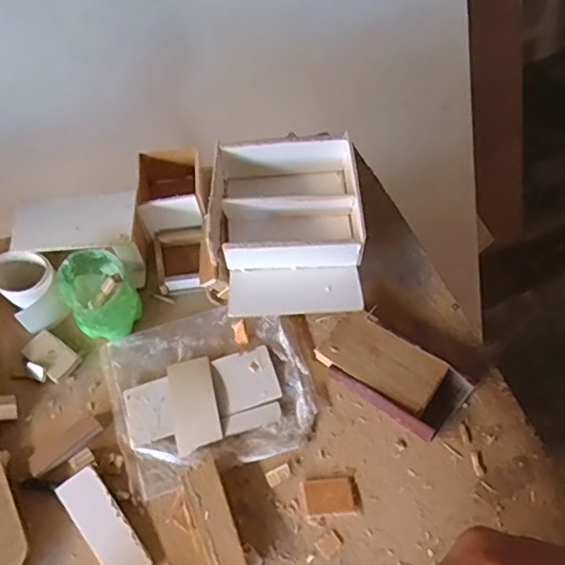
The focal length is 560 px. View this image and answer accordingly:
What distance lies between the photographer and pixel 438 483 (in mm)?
456

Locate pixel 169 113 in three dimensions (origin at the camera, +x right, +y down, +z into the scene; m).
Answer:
(-0.194, -0.290, 0.964)

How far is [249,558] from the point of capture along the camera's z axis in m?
0.42

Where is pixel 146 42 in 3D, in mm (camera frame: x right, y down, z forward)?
(-221, -391, 915)

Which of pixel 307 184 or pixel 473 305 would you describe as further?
pixel 473 305

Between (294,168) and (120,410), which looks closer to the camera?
(120,410)

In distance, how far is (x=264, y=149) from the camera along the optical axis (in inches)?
21.38

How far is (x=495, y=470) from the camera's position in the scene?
0.46 meters

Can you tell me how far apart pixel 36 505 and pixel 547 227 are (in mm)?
1768

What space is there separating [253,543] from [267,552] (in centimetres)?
1.3

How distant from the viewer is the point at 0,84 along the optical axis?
0.94 meters

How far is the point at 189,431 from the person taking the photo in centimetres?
47.0

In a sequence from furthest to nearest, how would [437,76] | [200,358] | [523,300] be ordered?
[523,300] > [437,76] > [200,358]

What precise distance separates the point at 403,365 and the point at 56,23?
0.80m

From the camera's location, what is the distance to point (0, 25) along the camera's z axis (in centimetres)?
90.7

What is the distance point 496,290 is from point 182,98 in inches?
46.02

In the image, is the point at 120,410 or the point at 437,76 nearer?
the point at 120,410

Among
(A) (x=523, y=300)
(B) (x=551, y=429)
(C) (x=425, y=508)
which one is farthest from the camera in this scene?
(A) (x=523, y=300)

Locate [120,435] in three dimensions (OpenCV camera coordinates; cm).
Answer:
(-13.6, 12.9, 47.3)

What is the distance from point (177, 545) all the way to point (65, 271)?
241mm

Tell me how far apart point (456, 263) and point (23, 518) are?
1213mm

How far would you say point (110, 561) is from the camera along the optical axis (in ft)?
1.39

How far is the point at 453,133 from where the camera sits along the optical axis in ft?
4.10
